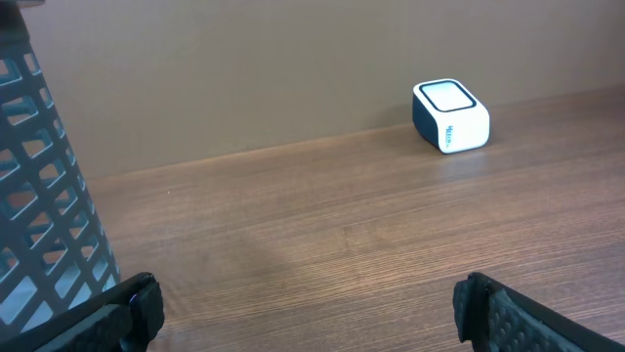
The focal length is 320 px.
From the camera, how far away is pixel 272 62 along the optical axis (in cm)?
55.7

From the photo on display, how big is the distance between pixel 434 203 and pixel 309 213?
0.534 ft

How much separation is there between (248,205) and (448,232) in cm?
26.9

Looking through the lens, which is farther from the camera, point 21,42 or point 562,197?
point 562,197

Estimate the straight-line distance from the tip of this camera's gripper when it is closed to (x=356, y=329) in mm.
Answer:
204

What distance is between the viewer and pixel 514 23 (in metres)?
0.579

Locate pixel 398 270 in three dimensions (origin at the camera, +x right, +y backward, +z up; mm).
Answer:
(87, -322, -95)

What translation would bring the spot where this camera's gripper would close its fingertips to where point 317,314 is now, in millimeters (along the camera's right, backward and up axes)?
(5, -194, -92)

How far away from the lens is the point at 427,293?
0.961ft

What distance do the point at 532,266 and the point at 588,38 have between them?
1.877 feet

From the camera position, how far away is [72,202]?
0.252 m

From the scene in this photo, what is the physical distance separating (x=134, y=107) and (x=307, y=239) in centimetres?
41.1

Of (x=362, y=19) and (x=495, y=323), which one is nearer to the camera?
(x=495, y=323)

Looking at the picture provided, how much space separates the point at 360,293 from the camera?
302mm

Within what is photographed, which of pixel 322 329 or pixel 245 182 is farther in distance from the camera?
pixel 245 182

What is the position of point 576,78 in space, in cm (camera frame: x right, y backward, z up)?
(54.7, -65.1, 20.4)

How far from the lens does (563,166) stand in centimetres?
43.5

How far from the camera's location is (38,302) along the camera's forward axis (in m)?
0.202

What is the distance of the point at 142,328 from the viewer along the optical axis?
8.6cm

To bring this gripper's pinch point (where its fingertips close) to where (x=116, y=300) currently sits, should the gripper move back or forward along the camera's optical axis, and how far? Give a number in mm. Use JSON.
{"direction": "back", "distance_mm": 20}

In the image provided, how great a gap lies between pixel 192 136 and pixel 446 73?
1.652 ft

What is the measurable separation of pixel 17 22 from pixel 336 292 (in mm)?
324

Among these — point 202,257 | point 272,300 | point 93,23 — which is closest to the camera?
point 272,300

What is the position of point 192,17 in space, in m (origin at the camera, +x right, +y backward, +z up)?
(-0.193, -0.504, 0.255)

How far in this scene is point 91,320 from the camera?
67 mm

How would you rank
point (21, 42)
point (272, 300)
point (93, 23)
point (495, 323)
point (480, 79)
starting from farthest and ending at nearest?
point (480, 79) → point (93, 23) → point (272, 300) → point (21, 42) → point (495, 323)

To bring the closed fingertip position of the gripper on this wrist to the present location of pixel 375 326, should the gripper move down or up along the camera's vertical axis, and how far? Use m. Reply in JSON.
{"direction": "down", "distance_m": 0.095}
